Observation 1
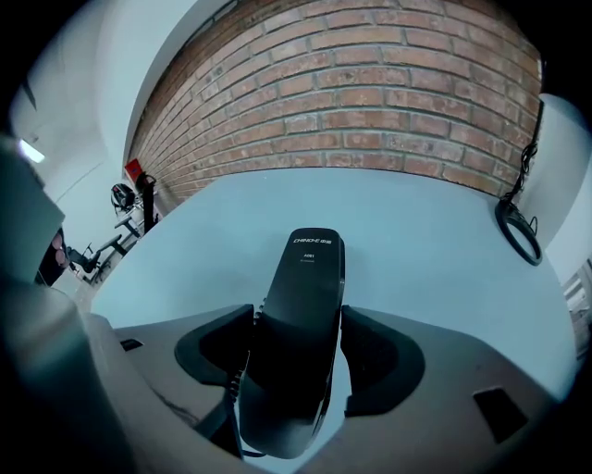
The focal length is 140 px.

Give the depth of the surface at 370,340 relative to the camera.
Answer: 6.2cm.
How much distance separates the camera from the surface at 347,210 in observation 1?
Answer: 24.8cm.
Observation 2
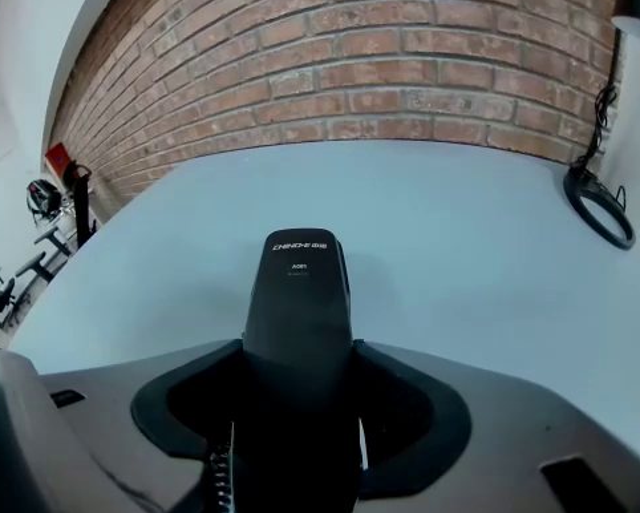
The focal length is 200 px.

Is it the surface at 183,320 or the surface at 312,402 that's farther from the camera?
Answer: The surface at 183,320.
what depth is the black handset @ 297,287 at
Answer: 10.7cm.
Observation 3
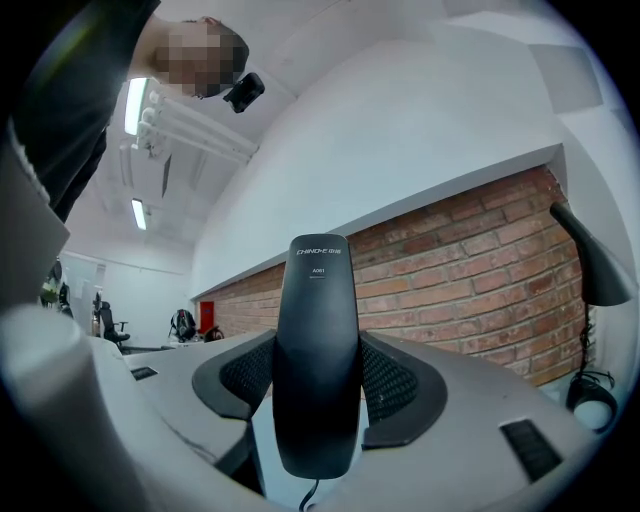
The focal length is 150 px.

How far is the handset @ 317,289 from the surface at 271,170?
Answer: 113.7cm.
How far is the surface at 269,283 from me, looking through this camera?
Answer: 97.3cm.
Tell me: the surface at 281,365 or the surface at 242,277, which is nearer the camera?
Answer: The surface at 281,365.
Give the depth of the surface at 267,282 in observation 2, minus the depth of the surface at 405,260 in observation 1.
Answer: -4.7cm.
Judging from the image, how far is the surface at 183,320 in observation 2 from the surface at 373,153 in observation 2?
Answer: 40.5cm.
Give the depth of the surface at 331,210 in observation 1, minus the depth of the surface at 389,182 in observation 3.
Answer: -15.3cm.
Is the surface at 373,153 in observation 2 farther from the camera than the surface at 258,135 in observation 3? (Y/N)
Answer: N.
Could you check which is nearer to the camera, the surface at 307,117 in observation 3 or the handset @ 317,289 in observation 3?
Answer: The handset @ 317,289 in observation 3.
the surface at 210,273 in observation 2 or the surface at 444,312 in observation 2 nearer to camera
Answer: The surface at 444,312 in observation 2.
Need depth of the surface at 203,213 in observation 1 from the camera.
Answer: 36.1cm.
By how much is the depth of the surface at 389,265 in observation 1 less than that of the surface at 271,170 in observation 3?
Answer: 82.2cm.
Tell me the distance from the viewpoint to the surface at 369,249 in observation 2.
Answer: 20.4cm.
